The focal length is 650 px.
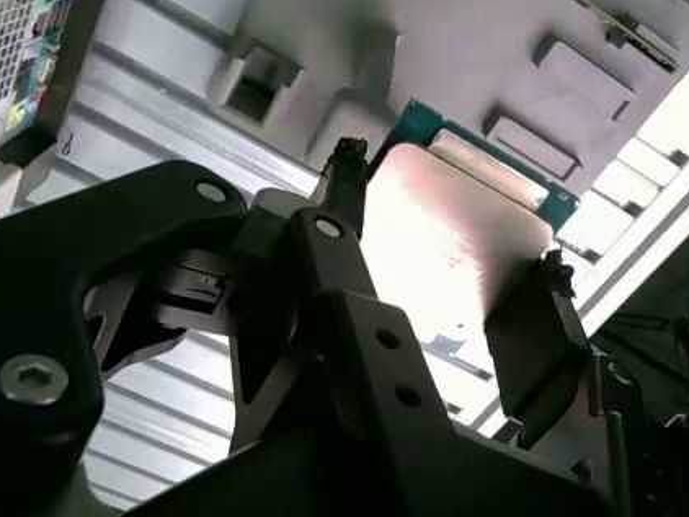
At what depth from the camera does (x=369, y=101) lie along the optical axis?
232 millimetres

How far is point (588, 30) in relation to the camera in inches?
13.18

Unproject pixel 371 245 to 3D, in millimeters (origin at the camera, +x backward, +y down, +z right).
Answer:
(-144, -3, 6)

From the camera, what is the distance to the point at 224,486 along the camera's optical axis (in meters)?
0.066

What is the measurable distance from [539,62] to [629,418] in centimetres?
27.7

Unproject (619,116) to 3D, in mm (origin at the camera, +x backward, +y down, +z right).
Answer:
(-346, -78, 151)

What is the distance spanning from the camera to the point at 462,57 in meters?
0.349

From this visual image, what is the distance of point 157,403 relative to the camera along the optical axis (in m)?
0.509

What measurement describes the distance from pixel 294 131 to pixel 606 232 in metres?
0.204

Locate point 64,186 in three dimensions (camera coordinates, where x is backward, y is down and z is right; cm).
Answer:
(-41.7, -4.4, -17.3)

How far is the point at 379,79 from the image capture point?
0.895ft

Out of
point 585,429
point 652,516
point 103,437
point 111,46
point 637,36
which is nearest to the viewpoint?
point 652,516

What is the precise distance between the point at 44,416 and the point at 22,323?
1.3 centimetres

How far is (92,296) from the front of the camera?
0.084 metres

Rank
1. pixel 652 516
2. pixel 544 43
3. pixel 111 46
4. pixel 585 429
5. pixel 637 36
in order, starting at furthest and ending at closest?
pixel 111 46 > pixel 544 43 > pixel 637 36 > pixel 585 429 > pixel 652 516

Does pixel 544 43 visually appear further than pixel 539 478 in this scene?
Yes

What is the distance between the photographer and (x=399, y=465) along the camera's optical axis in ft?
0.219

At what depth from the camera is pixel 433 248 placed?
0.144 m

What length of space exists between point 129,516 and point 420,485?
2.8 cm

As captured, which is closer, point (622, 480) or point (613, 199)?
point (622, 480)

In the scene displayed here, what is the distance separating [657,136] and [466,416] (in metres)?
0.246
